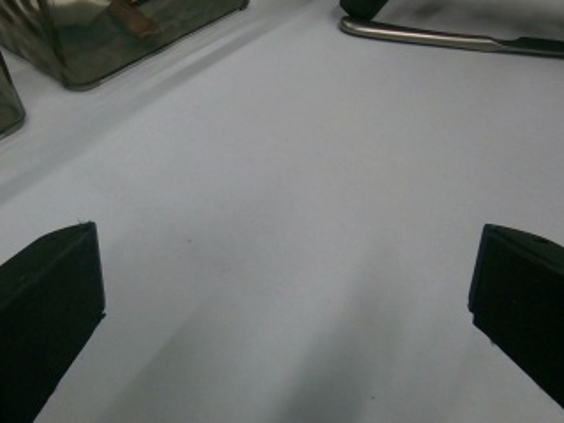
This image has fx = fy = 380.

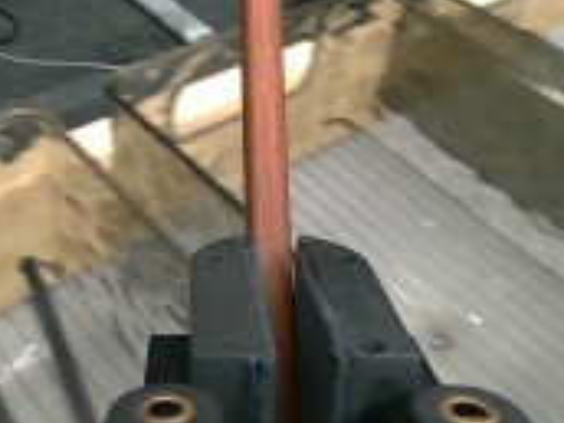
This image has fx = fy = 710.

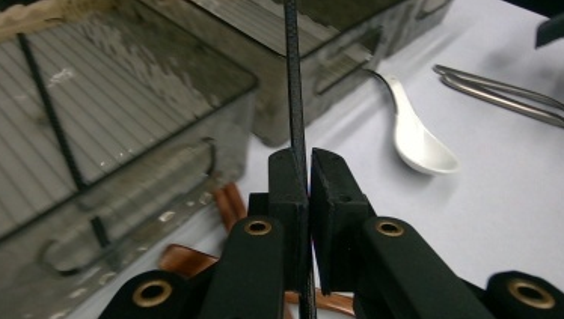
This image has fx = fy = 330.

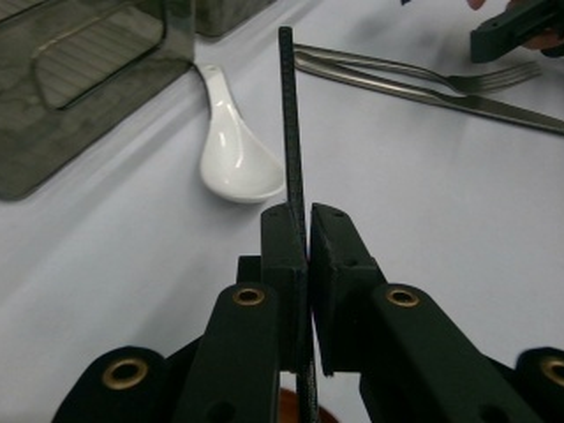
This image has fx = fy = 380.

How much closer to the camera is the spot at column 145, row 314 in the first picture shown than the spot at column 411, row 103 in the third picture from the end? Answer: 0.232 m
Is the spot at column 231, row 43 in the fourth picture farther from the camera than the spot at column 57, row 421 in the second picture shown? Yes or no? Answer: Yes
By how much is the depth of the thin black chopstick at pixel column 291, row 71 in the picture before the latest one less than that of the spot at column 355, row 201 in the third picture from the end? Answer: 0.213 m
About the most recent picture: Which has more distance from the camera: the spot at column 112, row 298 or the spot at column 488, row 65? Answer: The spot at column 488, row 65
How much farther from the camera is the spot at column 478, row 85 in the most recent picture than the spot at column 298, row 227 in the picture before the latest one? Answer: 0.221 m
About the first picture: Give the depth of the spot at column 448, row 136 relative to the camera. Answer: 0.213 m
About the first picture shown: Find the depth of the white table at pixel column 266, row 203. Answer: 0.162 m
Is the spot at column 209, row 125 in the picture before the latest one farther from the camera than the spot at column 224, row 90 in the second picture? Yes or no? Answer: No
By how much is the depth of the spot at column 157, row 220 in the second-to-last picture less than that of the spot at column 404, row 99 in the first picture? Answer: 0.063 m
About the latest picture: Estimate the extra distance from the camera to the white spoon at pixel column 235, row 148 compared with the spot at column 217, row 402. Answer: 0.159 m
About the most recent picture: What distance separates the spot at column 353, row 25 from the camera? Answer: 0.330 m
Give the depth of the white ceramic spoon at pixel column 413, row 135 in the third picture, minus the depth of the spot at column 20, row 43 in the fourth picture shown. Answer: 0.119 m
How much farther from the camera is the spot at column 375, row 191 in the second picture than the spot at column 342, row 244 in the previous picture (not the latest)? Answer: 0.269 m
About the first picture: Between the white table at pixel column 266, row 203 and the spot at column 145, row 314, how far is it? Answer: 0.066 m
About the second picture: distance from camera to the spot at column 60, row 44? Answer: 1.524 m
